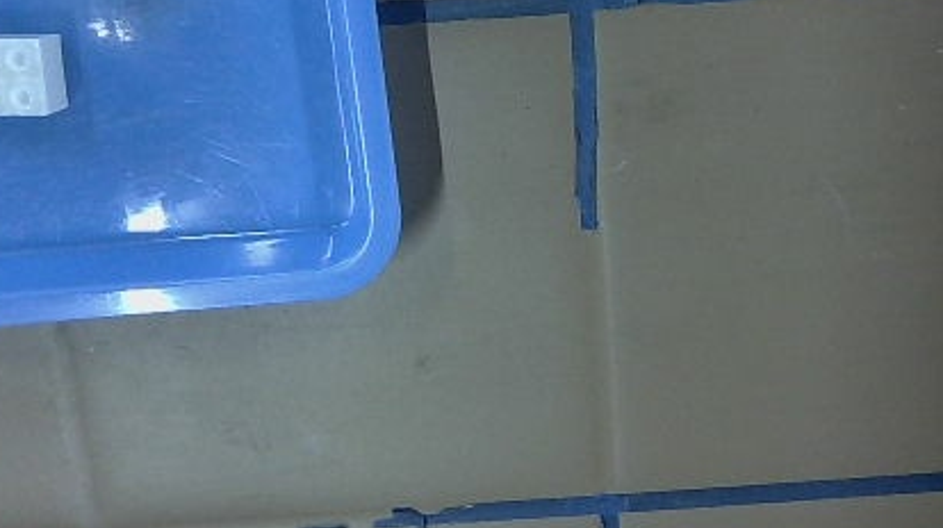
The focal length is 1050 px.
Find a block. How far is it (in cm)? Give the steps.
Pixel: (17, 71)
Opposite edges: (14, 35), (14, 114)
Apparent span = 114 − 35 = 79 px
True span ≈ 3.3 cm
Depth = focal length × true span ÷ apparent span = 1050 × 3.3 ÷ 79 = 43.9 cm
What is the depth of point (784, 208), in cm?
47.2
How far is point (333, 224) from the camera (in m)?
0.468
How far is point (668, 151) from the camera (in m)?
0.465
